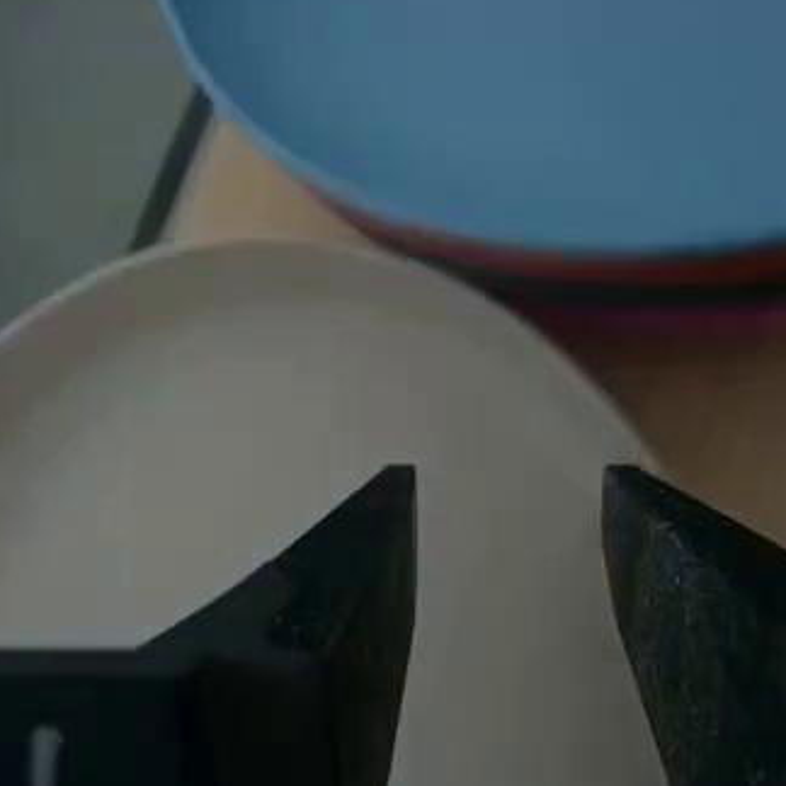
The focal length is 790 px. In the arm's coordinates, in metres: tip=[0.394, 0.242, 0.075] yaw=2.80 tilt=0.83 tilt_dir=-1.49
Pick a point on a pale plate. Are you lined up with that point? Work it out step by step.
Pale plate: at (180, 411)
Where the gripper would land if lowered vertically: (562, 530)
Error right in the image ≈ -0.071 m
Error up in the image ≈ 0.027 m
Image right, in the arm's axes = (cos(yaw), sin(yaw)) = (cos(2.80), sin(2.80)) = (-0.942, 0.335)
Image up, in the arm's axes = (-sin(yaw), cos(yaw)) = (-0.335, -0.942)
Move = error right × image right + error up × image up = -0.071 × (-0.942, 0.335) + 0.027 × (-0.335, -0.942) = (0.058, -0.049) m
Target = tip + move = (0.394, 0.242) + (0.058, -0.049) = (0.452, 0.193) m
Distance to move = √(0.058² + (-0.049)²) = 0.076 m
Lined up (within 0.02 m)? 0.076 ≥ 0.02, so no
